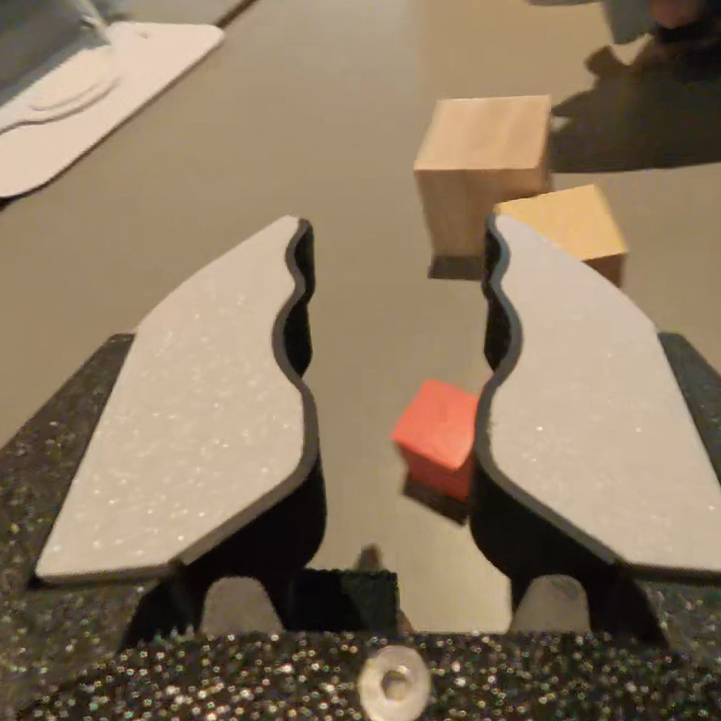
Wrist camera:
Operator: i need the depth for the large cube seen at [484, 156]
Robot: approx. 229 millimeters
Operator: i need the depth for the spot at pixel [550, 438]
Robot: approx. 78 millimeters
Operator: i need the depth for the spot at pixel [248, 125]
Robot: approx. 385 millimeters
Operator: i need the depth for the red cube seen at [437, 430]
Robot: approx. 197 millimeters
Operator: i need the depth for the spot at pixel [419, 183]
Robot: approx. 240 millimeters
